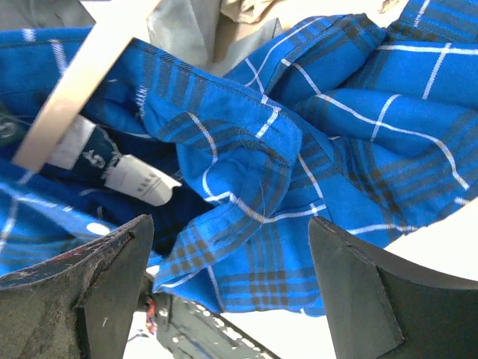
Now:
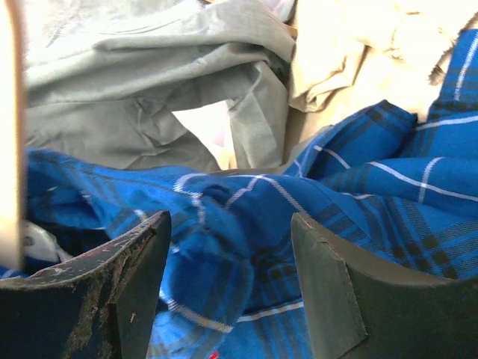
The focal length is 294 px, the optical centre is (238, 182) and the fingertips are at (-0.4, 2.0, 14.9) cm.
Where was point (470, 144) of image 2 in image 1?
[419, 74]
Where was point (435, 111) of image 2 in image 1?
[391, 34]
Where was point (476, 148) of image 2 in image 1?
[423, 80]
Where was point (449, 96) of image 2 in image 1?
[409, 20]
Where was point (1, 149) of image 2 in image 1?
out of view
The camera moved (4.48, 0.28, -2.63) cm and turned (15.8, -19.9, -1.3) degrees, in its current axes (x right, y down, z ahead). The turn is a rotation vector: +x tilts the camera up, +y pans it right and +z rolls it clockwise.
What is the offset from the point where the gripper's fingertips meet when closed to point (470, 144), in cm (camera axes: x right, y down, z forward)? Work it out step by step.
Same point in image 1: (419, 74)
Lens distortion: small
Corrected for the turn = (419, 74) rotated by (-15.8, 19.9, 1.3) degrees = (586, 145)
Parallax in x = 586 - 470 = 116 px
Pixels from centre = 586 - 238 = 348 px
Depth = (focal length · move right - pixels from centre · move ahead) / parallax = (294 · 4.48 - 348 · (-2.63)) / 116 = (1317.12 - (-915.24)) / 116 = 2232.36 / 116 = 19.2 cm
Right of the camera ≈ 15.4 cm
Down from the camera ≈ -2.5 cm
From the fingertips = (right, down, depth) - fingertips = (15.4, -2.5, 19.2) - (-0.4, 2.0, 14.9) = (15.8, -4.5, 4.3) cm
Between the fingers? no
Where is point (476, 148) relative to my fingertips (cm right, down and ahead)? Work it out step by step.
Same point in image 1: (423, 80)
Lens distortion: small
Corrected for the turn = (423, 80) rotated by (-15.8, 19.9, 1.3) degrees = (595, 152)
Parallax in x = 595 - 476 = 119 px
Pixels from centre = 595 - 238 = 357 px
Depth = (focal length · move right - pixels from centre · move ahead) / parallax = (294 · 4.48 - 357 · (-2.63)) / 119 = (1317.12 - (-938.91)) / 119 = 2256.03 / 119 = 19.0 cm
Right of the camera ≈ 15.6 cm
Down from the camera ≈ -2.2 cm
From the fingertips = (right, down, depth) - fingertips = (15.6, -2.2, 19.0) - (-0.4, 2.0, 14.9) = (16.0, -4.2, 4.1) cm
Between the fingers? no
